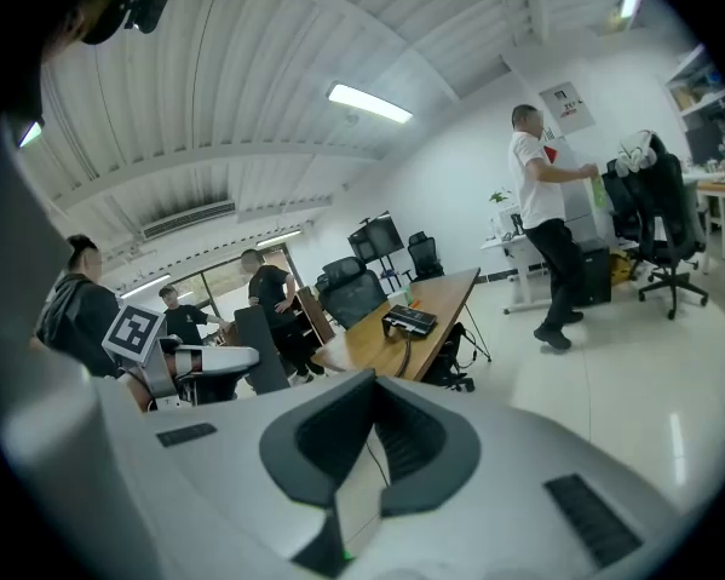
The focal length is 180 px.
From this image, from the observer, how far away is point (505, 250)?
2.002 metres

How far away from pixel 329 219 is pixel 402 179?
222.1 cm

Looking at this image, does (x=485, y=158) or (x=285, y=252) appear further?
(x=285, y=252)

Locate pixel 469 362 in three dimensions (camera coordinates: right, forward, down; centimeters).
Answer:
(81.1, 122.9, 56.7)

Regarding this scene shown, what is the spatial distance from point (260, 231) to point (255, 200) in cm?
161.0

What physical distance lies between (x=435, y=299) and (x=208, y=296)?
16.473 feet

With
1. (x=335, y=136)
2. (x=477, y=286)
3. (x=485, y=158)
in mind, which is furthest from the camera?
(x=477, y=286)

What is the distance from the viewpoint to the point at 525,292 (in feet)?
4.295

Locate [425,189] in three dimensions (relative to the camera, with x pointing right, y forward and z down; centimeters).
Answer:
(91.9, 238.0, -148.1)

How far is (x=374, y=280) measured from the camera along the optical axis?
132.3 cm

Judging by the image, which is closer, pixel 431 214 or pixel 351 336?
pixel 351 336

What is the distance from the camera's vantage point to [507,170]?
5.031 ft

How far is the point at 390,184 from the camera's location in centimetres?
277.5

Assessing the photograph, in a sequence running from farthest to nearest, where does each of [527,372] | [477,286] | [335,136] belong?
[477,286] > [335,136] > [527,372]

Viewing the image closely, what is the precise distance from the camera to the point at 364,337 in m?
0.815

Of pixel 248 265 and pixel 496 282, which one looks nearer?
pixel 248 265

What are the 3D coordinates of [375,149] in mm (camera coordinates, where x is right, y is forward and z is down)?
(208, 2665, -2427)

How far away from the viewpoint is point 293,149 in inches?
71.56

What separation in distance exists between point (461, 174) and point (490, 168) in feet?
1.264

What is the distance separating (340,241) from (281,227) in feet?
5.724

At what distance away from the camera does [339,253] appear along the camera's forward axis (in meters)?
4.400

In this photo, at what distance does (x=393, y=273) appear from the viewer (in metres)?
3.221

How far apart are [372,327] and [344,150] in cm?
268.0
